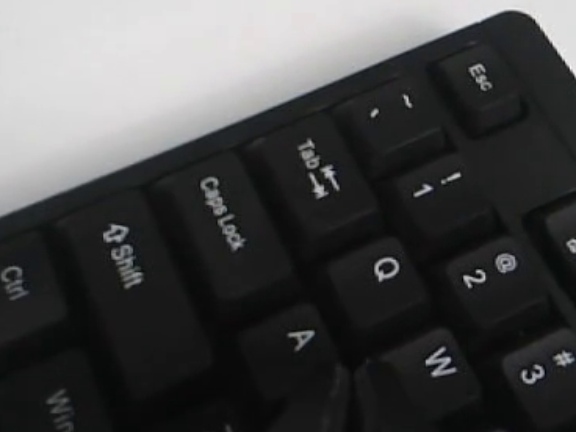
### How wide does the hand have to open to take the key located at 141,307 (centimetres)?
roughly 1.6 centimetres

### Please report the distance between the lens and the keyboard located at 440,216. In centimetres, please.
roughly 14.1 centimetres

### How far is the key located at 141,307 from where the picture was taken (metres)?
roughly 0.133 metres

